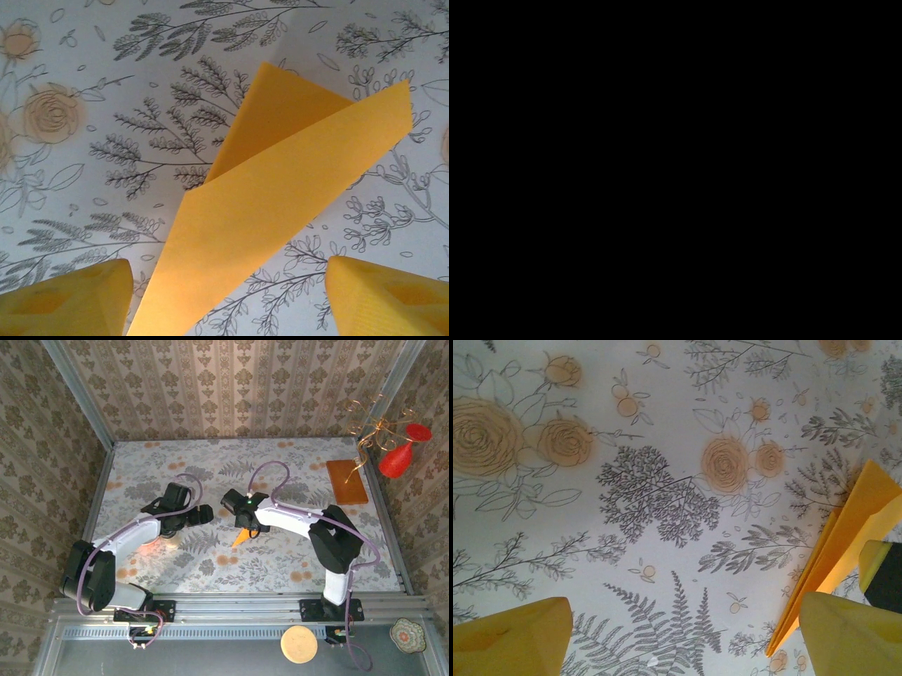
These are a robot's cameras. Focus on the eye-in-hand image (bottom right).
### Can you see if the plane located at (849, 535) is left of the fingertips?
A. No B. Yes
A

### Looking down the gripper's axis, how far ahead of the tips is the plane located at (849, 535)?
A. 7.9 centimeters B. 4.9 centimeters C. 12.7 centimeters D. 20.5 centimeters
C

